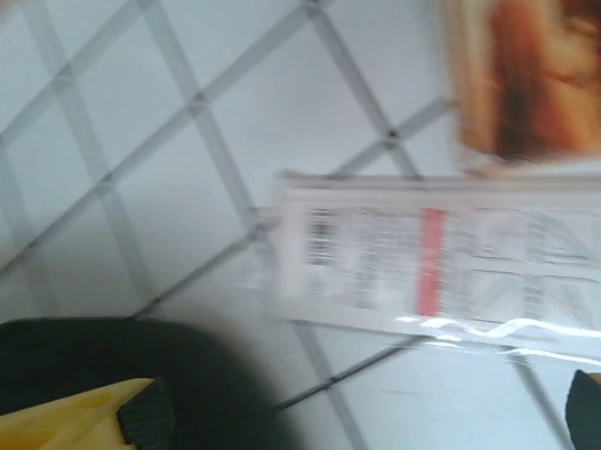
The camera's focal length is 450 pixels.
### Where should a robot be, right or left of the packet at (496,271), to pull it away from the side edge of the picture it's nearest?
left

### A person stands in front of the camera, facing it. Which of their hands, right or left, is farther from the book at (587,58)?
right

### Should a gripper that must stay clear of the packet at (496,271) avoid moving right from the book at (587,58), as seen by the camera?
no

